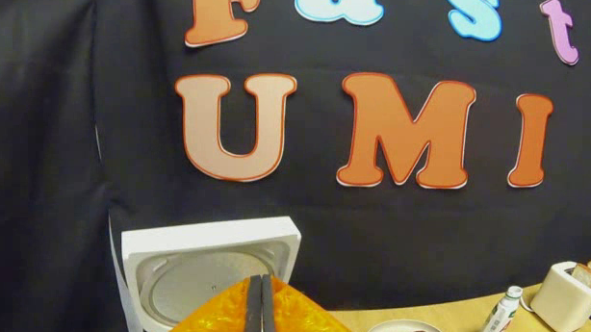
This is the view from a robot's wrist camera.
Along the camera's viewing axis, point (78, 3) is 0.653 meters out.
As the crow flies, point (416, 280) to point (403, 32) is 0.774 meters.
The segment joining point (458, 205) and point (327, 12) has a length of 0.680 meters.
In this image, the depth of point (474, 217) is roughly 0.751 meters.
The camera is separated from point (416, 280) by 0.786 meters.
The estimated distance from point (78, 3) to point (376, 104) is 0.965 meters.
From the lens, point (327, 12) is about 0.720 meters away.
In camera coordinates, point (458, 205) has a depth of 0.752 meters.
